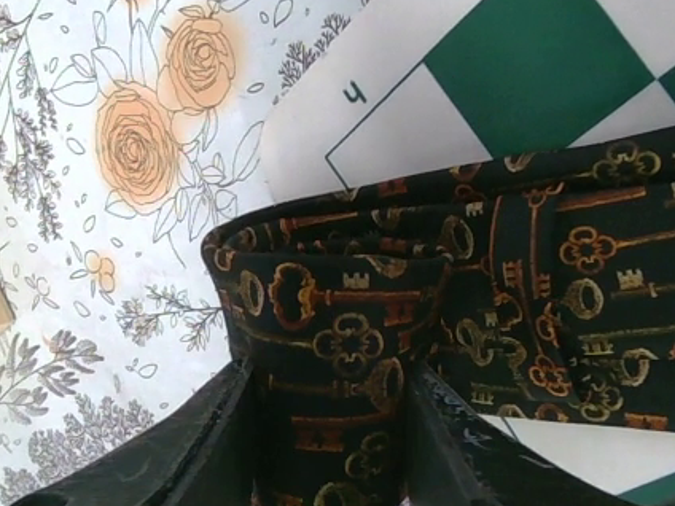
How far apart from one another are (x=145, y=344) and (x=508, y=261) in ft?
0.49

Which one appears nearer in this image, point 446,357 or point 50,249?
point 446,357

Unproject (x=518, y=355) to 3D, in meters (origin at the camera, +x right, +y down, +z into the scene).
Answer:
(0.040, 0.023, 0.151)

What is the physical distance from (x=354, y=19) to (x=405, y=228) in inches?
2.12

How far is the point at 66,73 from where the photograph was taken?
23.9cm

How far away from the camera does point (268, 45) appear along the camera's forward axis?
0.19m

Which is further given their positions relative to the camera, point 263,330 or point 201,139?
point 201,139

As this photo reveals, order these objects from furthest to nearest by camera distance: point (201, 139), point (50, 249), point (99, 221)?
point (50, 249)
point (99, 221)
point (201, 139)

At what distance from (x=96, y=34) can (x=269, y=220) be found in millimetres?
102

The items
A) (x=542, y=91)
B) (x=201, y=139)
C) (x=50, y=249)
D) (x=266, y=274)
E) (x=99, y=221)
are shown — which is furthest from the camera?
(x=50, y=249)

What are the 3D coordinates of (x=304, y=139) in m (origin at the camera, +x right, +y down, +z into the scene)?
(-0.009, -0.031, 0.189)

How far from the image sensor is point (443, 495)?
0.09 m

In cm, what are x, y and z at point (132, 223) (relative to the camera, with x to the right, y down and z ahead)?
(-7.1, -1.0, 23.7)

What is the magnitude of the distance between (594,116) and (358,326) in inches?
2.75

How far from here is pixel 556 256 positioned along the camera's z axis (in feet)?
0.47

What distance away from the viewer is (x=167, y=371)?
24.4 centimetres

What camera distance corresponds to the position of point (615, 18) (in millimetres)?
140

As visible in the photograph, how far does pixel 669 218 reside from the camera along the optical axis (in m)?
0.13

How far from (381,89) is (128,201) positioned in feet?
0.35

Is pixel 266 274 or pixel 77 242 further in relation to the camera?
pixel 77 242

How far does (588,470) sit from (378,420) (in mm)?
66

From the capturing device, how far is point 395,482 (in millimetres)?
135

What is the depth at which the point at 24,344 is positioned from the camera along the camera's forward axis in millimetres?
292
